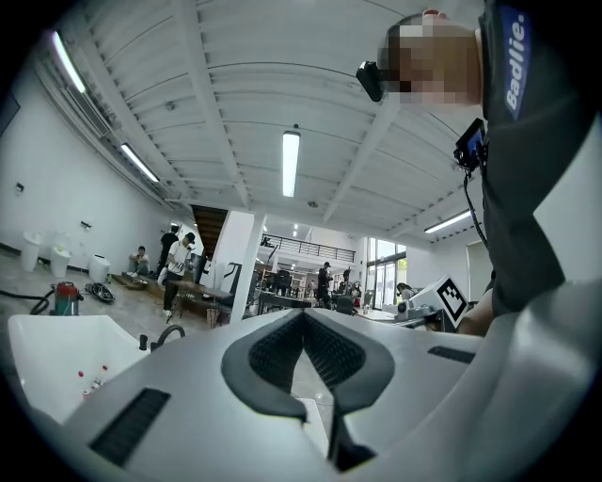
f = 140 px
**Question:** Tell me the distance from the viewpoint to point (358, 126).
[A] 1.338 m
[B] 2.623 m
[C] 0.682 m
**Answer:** A

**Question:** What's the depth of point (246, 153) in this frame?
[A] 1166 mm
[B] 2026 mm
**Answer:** B

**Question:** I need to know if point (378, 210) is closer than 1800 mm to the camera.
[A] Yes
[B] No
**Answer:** B

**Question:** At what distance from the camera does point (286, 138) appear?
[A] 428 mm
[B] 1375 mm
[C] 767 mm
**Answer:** B

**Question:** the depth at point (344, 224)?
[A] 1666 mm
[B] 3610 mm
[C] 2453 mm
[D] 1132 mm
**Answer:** B

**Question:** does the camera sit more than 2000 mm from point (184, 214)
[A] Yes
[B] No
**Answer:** A

